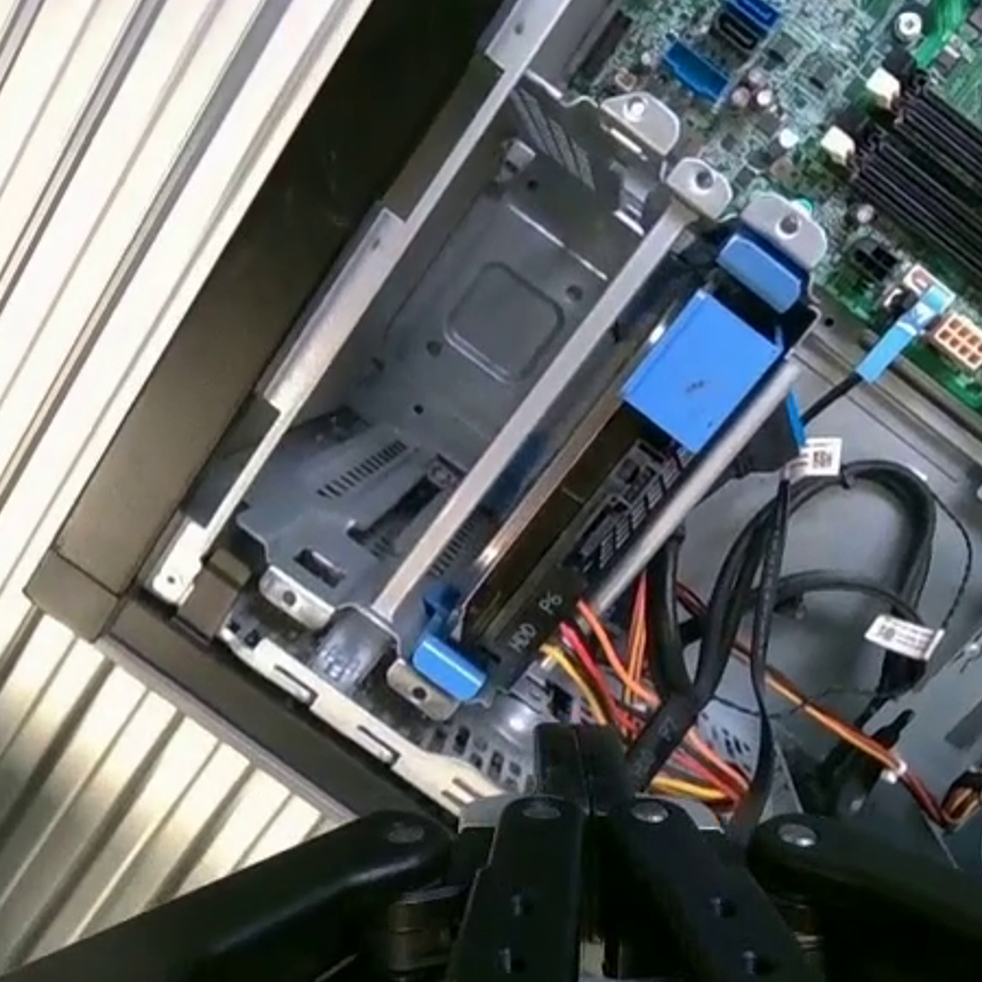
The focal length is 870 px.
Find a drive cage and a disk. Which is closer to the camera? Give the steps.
Drive cage: at (470, 350), depth ≈ 33.2 cm
Disk: at (609, 492), depth ≈ 18.5 cm
Comparison: 18.5 < 33.2
Closer: disk
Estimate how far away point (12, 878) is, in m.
0.42
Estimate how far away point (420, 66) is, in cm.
15.0
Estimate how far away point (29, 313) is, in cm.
35.0
